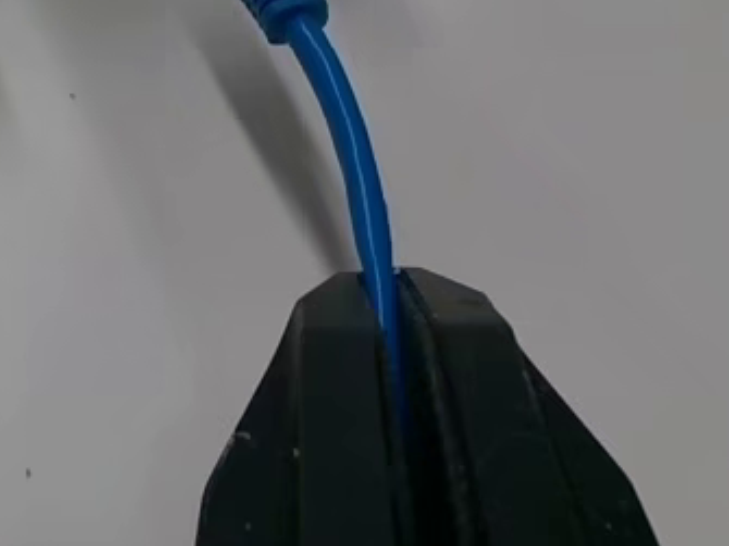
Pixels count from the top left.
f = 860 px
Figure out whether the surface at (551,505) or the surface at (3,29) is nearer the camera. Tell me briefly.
I'd say the surface at (551,505).
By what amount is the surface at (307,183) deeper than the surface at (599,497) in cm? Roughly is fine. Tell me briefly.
About 9 centimetres further away.
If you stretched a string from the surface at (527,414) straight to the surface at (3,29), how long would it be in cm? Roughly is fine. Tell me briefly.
Roughly 14 centimetres.
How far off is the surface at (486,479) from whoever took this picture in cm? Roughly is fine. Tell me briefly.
It's 7 centimetres away.
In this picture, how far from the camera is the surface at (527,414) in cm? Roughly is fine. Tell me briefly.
The camera is 7 centimetres from the surface at (527,414).
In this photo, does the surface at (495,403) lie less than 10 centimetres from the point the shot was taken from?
Yes.
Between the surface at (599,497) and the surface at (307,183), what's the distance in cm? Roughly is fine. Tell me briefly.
Around 10 centimetres.
